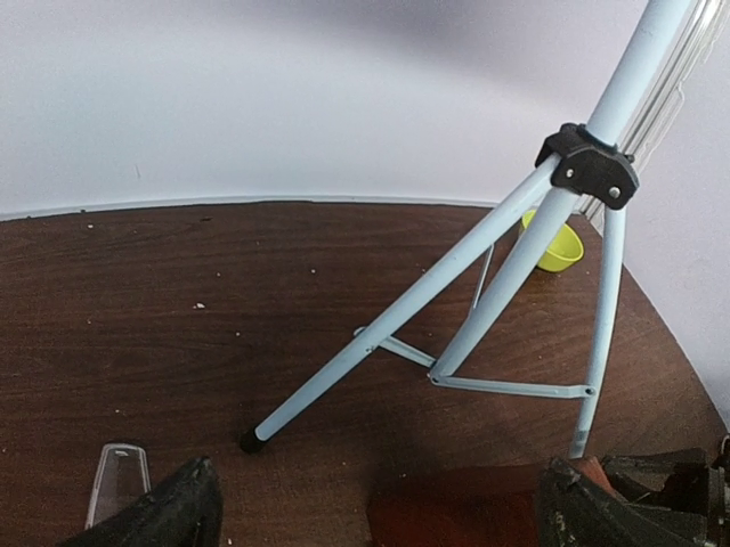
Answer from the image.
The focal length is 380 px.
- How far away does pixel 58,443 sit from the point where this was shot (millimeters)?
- Somewhere near 241 millimeters.
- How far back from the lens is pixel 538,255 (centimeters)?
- I'd say 23.0 centimeters.
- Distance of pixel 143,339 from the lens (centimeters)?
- Depth: 33.6 centimeters.
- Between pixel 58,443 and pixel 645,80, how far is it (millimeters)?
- My estimate is 489 millimeters.
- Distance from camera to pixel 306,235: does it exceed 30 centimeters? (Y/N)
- Y.
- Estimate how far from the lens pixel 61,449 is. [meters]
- 0.239 meters from the camera.
